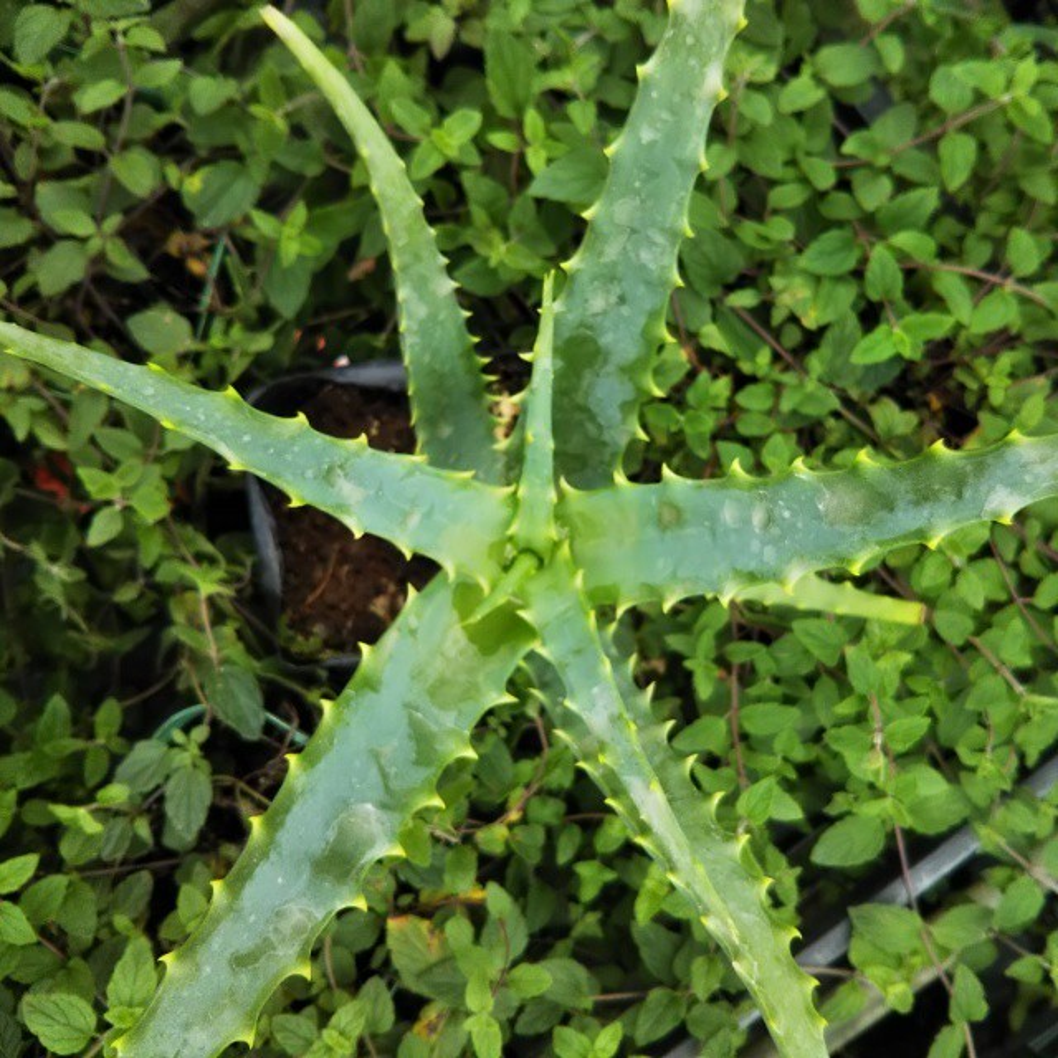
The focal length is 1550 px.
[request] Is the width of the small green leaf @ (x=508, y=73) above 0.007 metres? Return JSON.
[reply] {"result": true}
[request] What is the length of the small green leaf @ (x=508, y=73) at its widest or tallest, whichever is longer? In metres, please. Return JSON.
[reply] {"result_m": 0.03}
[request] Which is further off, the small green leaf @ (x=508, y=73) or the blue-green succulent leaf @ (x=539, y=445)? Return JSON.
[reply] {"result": "small green leaf"}
